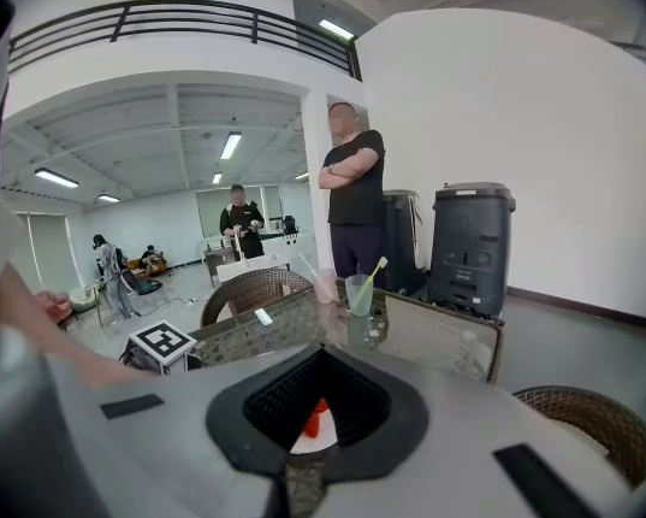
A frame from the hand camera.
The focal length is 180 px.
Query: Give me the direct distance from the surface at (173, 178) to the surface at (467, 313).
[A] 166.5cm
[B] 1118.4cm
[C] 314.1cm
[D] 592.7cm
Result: [D]
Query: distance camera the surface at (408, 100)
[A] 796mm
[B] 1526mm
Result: [B]
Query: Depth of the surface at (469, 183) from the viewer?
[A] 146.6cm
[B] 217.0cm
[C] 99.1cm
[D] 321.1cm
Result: [C]
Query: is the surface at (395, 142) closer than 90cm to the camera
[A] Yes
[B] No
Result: [B]
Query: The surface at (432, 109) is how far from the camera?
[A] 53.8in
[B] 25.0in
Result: [A]
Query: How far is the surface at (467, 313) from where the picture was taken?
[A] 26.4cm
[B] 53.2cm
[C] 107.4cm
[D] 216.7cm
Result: [C]
